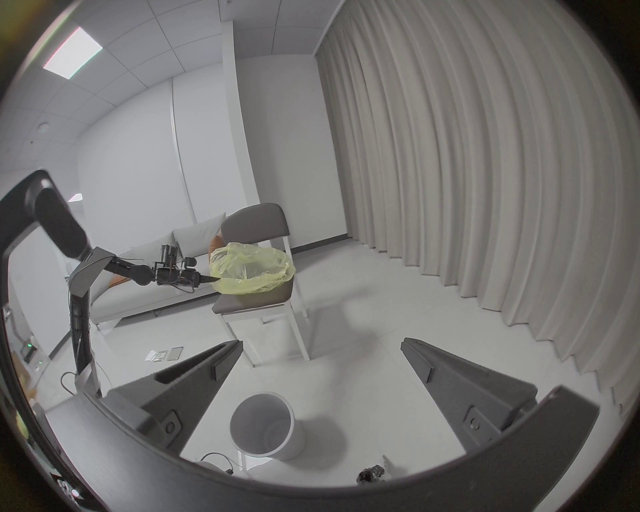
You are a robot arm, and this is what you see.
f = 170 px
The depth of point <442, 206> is 105 cm.
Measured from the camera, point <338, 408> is 58 cm away.
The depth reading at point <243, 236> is 94 cm.
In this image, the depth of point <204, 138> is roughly 169 cm.
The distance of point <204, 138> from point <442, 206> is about 270 cm.
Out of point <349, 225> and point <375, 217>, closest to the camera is point <375, 217>.
